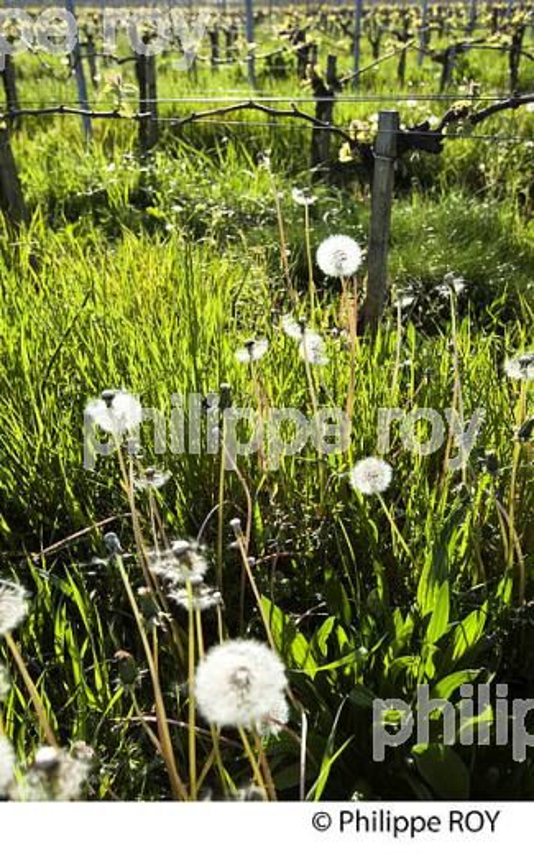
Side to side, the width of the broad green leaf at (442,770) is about 0.024 metres.
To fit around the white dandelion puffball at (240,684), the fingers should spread 0.044 metres.
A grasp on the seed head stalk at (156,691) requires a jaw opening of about 0.004 metres.
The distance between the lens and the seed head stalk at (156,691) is 0.637 metres.
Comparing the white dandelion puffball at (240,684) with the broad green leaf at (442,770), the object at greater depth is the broad green leaf.
